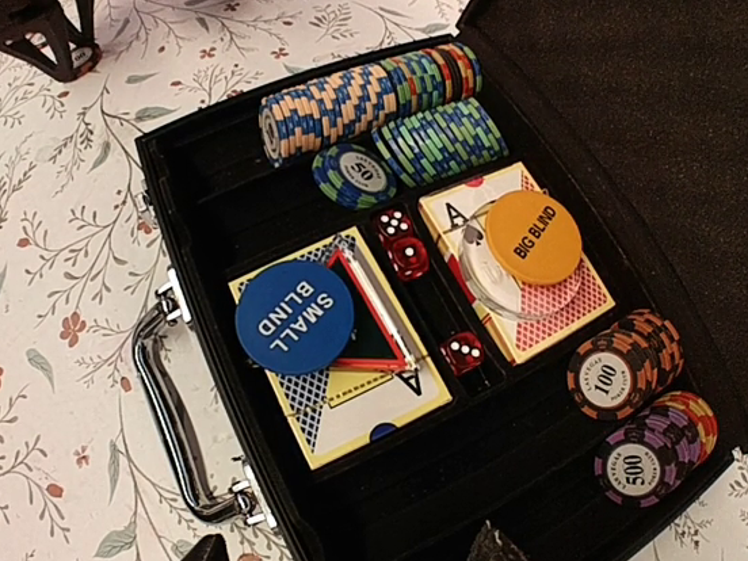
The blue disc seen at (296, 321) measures 4.7 cm across.
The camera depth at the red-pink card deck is 19.8 cm.
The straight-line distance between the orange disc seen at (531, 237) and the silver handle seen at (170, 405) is 18.3 cm.
